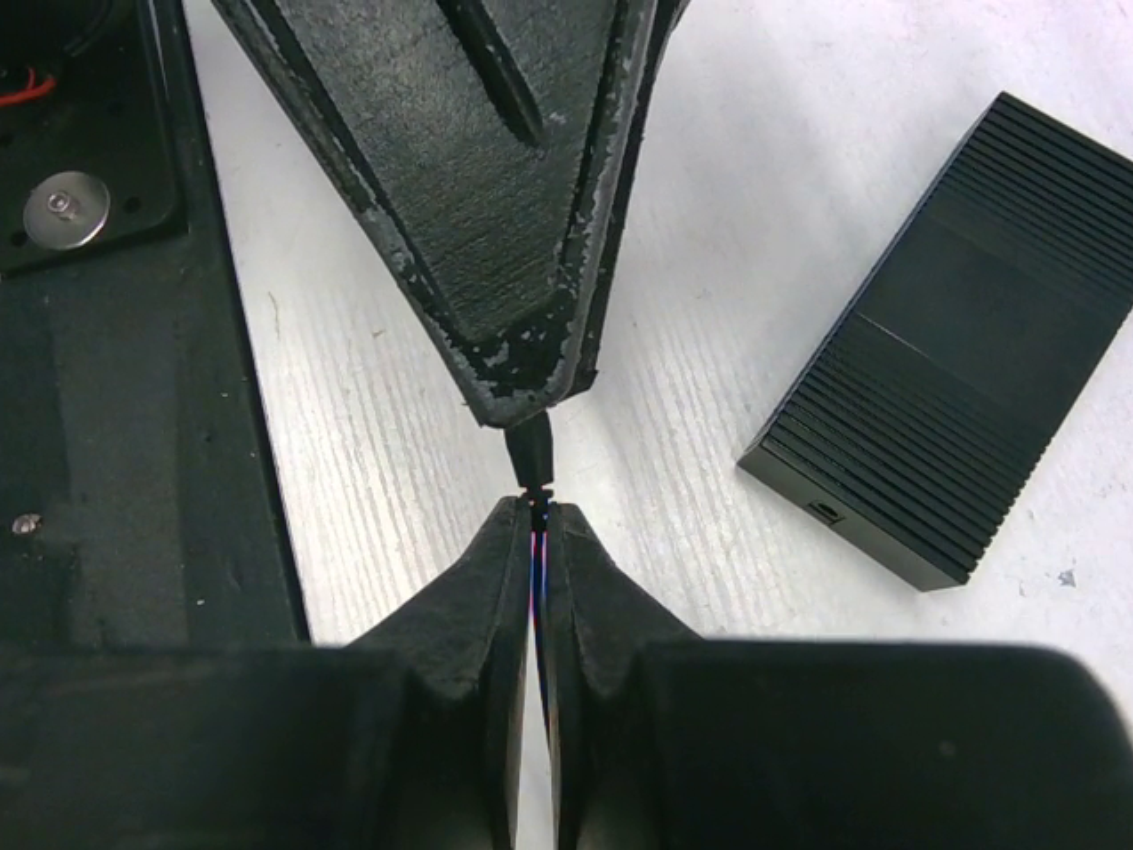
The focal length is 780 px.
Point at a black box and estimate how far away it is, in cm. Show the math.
Pixel: (900, 443)
Edges: (875, 268), (1072, 403)
Apparent size = sqrt((1072 - 875)^2 + (403 - 268)^2) = 239 px
Physical size ≈ 6.5 cm
Distance = focal length * physical size / apparent size = 780 * 6.5 / 239 = 21.2 cm
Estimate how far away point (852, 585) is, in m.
0.228
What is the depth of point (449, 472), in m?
0.242
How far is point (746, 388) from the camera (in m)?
0.244
